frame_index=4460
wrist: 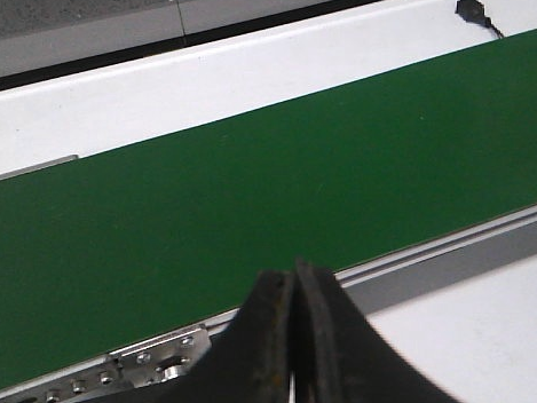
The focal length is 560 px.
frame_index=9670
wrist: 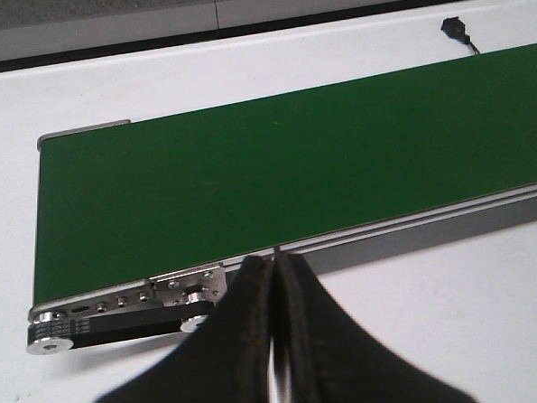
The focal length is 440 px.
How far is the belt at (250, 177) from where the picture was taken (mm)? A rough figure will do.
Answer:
357
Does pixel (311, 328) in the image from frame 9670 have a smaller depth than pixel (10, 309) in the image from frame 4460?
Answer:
Yes.
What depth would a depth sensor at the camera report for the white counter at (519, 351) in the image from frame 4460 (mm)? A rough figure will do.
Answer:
361
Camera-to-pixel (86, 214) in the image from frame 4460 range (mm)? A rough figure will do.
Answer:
369
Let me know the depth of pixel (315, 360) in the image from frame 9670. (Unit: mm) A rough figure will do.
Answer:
71
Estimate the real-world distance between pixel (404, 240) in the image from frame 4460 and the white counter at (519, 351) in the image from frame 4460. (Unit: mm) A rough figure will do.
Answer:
110
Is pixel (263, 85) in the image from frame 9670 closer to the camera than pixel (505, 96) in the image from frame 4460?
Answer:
No.
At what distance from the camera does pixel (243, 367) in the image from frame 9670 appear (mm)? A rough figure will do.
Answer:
69
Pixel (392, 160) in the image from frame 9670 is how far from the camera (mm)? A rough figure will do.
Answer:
363
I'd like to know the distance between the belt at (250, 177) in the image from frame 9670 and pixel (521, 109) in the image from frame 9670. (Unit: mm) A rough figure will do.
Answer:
246
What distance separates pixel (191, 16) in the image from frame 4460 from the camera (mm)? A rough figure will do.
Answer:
553
